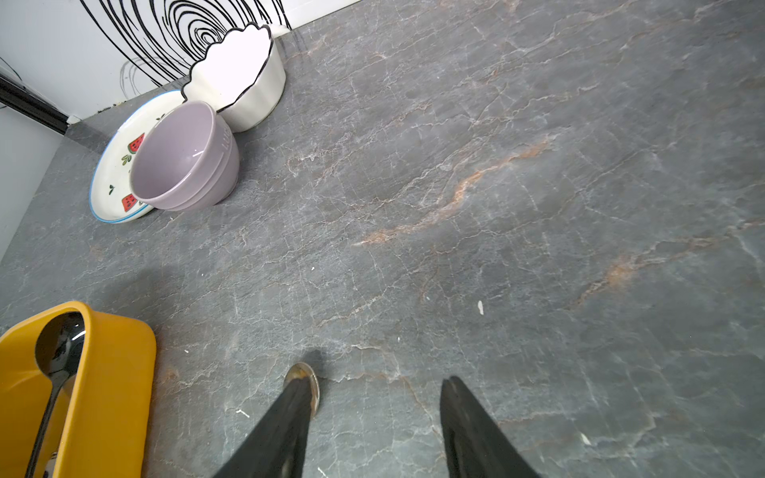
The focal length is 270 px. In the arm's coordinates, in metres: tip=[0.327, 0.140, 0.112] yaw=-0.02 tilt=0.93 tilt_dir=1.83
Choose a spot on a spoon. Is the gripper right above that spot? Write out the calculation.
Spoon: pixel (62, 335)
Spot straight below the gripper: (428, 378)
Error right in the image ≈ -0.353 m
Error up in the image ≈ 0.030 m
Image right, in the arm's axes = (cos(yaw), sin(yaw)) = (cos(-0.02), sin(-0.02)) = (1.000, -0.020)
Image up, in the arm's axes = (-sin(yaw), cos(yaw)) = (0.020, 1.000)
Move = error right × image right + error up × image up = -0.353 × (1.000, -0.020) + 0.030 × (0.020, 1.000) = (-0.352, 0.037) m
Goal = tip + move = (0.327, 0.140) + (-0.352, 0.037) = (-0.025, 0.177) m
Distance to move = √((-0.352)² + 0.037²) = 0.354 m
Lined up (within 0.02 m)? 0.354 ≥ 0.02, so no
